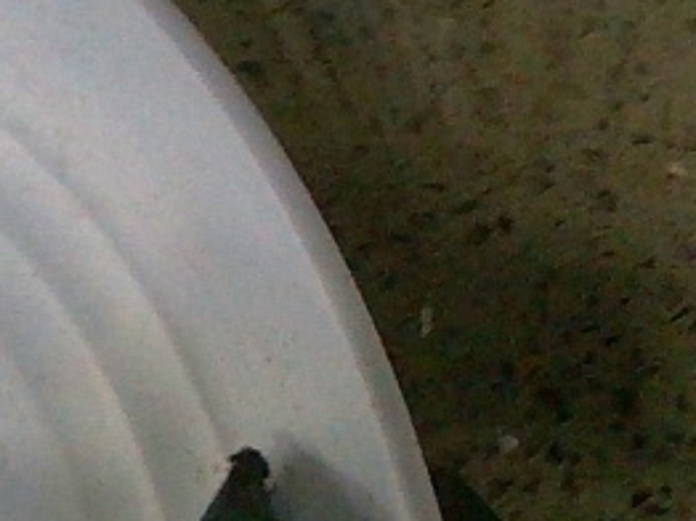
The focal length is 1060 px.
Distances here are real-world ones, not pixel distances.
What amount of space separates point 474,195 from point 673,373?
0.092ft

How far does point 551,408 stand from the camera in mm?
116

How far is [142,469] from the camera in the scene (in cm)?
10.8

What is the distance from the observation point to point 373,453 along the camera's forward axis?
8.2cm

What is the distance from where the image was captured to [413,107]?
121mm

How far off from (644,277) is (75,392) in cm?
6.2

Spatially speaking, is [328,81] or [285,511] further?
[328,81]

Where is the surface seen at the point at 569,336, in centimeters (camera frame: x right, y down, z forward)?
(2.3, 0.8, 11.7)

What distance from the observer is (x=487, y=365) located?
11.7 centimetres

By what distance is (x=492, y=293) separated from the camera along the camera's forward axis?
11.8 cm

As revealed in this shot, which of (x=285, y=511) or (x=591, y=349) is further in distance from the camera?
(x=591, y=349)

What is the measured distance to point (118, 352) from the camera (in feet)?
0.358

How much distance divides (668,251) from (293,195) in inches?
2.04

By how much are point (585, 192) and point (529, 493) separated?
1.29 inches

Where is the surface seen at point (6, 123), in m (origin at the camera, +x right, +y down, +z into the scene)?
(-0.037, -0.015, 0.111)

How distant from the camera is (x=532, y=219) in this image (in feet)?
0.388

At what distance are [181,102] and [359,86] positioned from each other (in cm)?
3.6

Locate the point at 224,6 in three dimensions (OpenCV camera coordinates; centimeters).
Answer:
(-1.5, -3.0, 12.4)

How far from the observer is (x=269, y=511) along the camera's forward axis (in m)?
0.089

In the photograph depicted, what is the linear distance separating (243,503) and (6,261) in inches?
1.66
